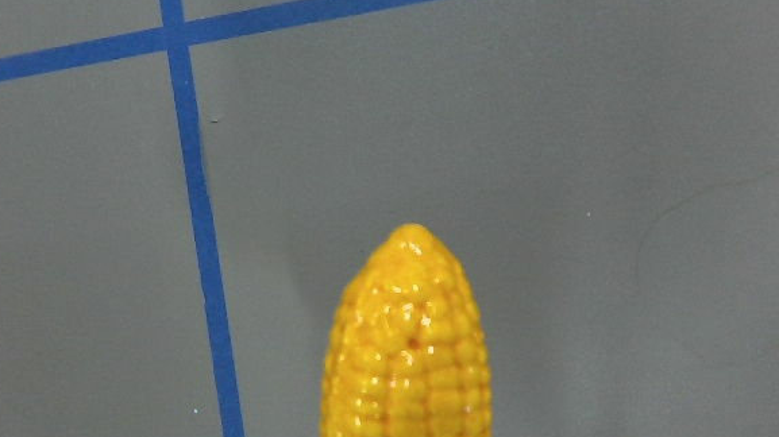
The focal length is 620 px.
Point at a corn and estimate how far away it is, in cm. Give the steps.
Position in the image: (405, 424)
Edges: (324, 378), (489, 378)
Size in pixels = 489 - 324 = 165 px
Physical size ~ 3.8 cm
Distance from the camera = focal length * physical size / size in pixels = 620 * 3.8 / 165 = 14.3 cm
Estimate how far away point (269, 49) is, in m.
0.26
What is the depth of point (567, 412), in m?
0.25
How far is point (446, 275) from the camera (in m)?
0.14
